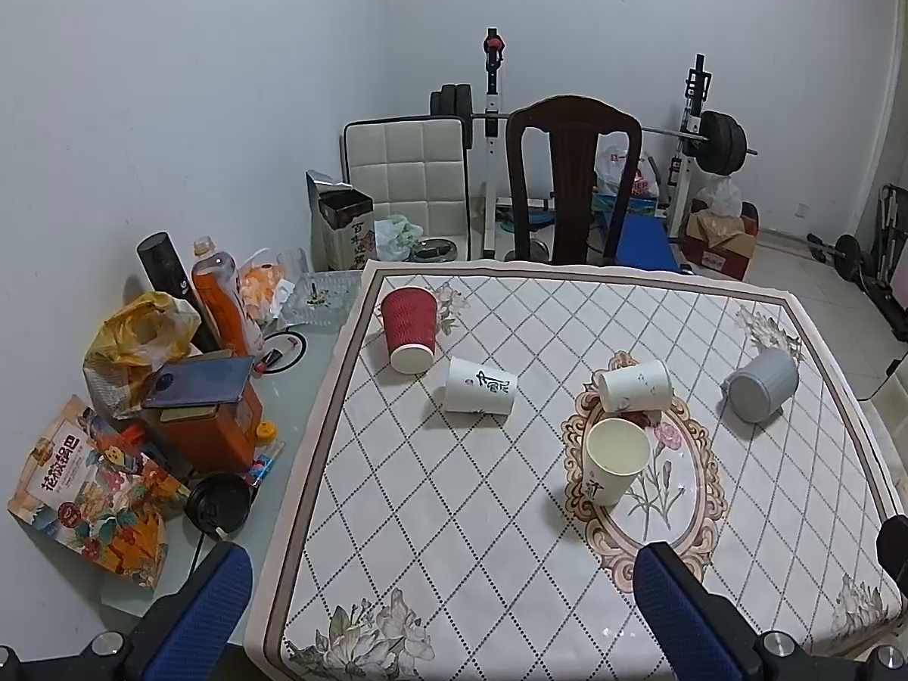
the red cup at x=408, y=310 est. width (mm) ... 74
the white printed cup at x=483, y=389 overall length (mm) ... 89
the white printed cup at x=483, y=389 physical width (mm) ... 62
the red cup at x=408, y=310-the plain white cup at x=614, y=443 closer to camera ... plain white cup
